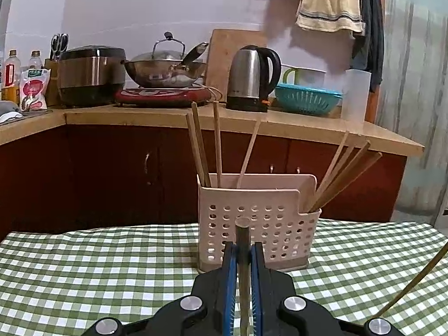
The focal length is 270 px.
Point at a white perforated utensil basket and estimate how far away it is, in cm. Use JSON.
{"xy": [271, 200], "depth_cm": 36.7}
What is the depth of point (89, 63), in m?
0.802
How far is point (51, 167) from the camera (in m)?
0.711
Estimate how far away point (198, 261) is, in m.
0.428
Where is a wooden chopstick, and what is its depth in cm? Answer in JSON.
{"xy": [257, 125], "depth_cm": 41.0}
